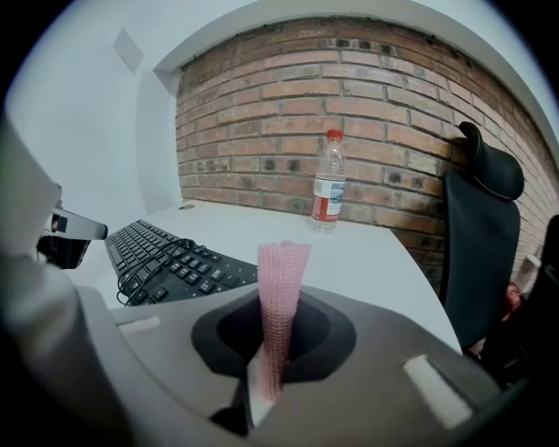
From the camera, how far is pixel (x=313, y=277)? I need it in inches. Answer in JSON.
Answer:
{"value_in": 7.0}
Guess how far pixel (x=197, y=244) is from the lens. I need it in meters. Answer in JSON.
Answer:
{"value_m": 0.245}
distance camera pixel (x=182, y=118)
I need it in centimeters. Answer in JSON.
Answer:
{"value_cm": 43.6}
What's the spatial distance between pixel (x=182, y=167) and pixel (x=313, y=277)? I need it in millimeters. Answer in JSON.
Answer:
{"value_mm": 708}
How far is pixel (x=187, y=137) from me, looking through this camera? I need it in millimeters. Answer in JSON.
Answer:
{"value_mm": 460}
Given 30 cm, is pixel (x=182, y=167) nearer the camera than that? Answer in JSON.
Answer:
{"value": false}
